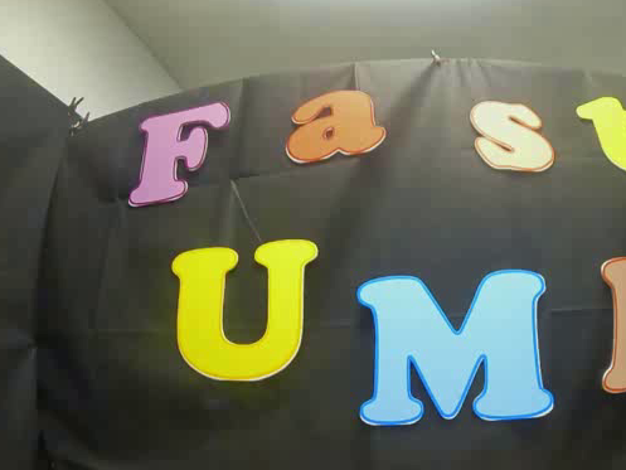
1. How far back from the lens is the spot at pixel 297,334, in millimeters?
Estimated at 773 mm.
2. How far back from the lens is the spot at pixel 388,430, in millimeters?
Estimated at 665 mm.
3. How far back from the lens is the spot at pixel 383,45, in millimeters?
Estimated at 1844 mm.
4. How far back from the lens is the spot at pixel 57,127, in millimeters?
Estimated at 1140 mm.
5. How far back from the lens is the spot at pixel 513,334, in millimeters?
Estimated at 701 mm.
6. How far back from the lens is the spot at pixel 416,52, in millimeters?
Estimated at 1839 mm.
